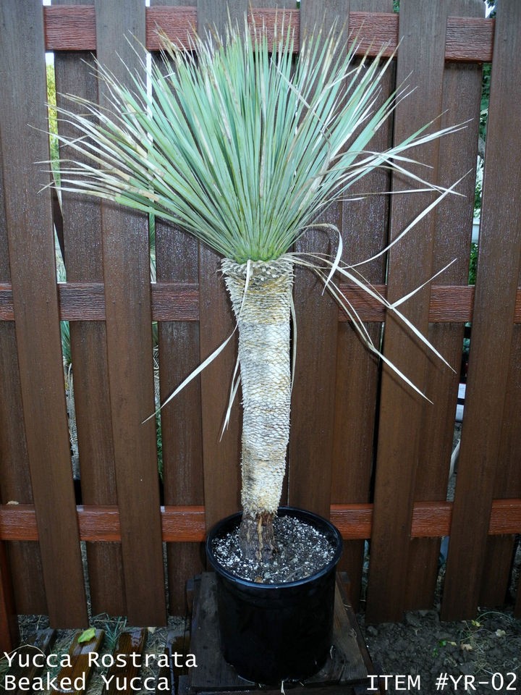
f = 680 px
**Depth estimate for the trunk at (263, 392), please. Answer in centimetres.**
157 centimetres

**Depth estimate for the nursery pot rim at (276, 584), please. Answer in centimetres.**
155 centimetres

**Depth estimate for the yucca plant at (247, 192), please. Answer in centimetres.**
143 centimetres

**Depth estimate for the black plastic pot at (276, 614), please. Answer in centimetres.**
159 centimetres

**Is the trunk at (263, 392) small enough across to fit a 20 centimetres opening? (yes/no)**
Yes

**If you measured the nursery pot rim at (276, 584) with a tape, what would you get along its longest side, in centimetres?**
34 centimetres

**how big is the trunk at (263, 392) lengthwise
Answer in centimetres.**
68 centimetres

